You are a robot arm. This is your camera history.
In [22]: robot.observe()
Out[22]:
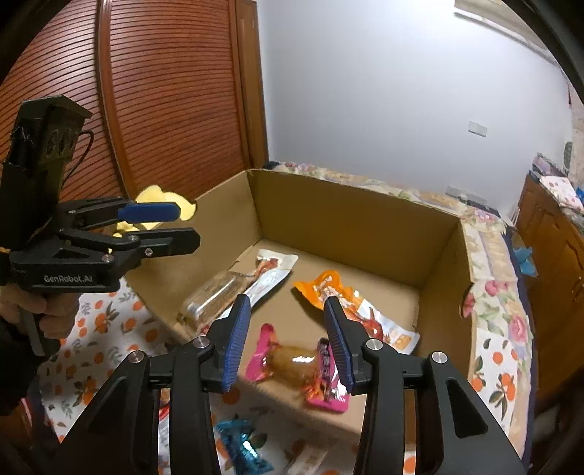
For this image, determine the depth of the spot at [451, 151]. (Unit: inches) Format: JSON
{"result_in": 53.0}

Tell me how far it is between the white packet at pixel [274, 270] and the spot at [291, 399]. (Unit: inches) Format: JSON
{"result_in": 6.5}

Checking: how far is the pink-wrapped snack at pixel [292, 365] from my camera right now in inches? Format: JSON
{"result_in": 7.3}

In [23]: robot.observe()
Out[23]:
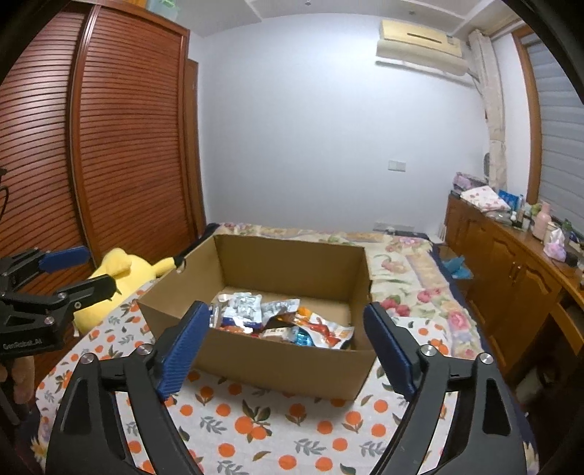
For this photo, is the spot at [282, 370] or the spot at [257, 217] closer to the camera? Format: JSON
{"result": "spot at [282, 370]"}

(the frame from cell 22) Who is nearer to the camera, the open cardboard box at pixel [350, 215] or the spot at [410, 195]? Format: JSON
{"result": "open cardboard box at pixel [350, 215]"}

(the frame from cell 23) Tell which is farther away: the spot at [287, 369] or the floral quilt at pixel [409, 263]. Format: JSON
{"result": "floral quilt at pixel [409, 263]"}

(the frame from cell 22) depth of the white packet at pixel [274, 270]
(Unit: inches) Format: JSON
{"result_in": 11.6}

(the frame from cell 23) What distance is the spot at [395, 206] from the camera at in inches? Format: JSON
{"result_in": 76.4}

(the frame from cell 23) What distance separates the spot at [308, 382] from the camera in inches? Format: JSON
{"result_in": 9.0}

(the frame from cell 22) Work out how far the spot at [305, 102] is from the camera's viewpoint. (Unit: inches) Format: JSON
{"result_in": 68.6}

